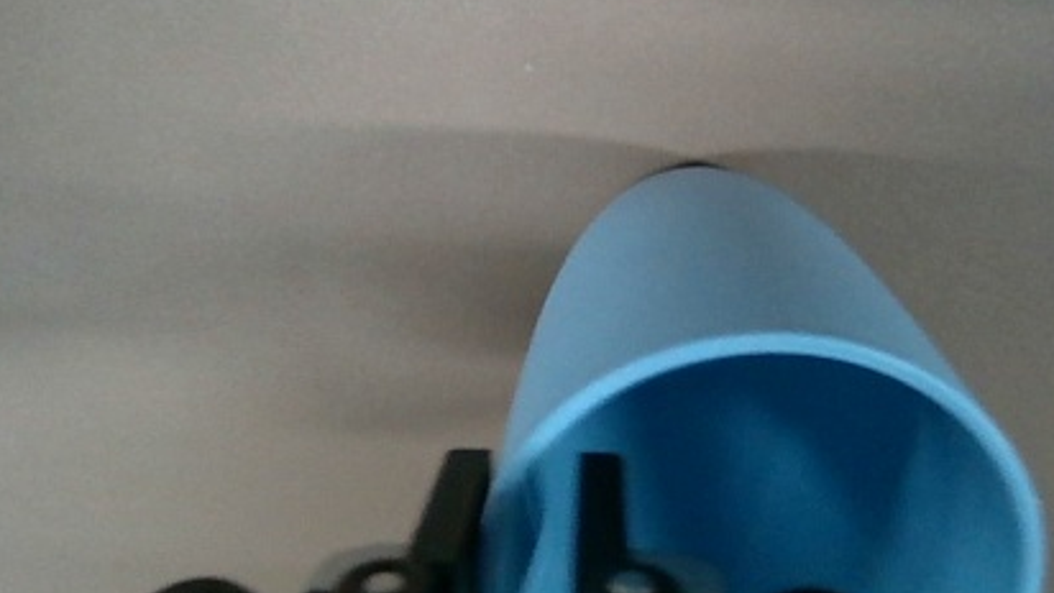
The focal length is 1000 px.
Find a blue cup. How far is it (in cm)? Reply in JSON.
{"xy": [804, 446], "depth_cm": 20.6}
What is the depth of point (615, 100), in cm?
22.1
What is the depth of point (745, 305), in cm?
13.4
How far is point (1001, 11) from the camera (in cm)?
21.3
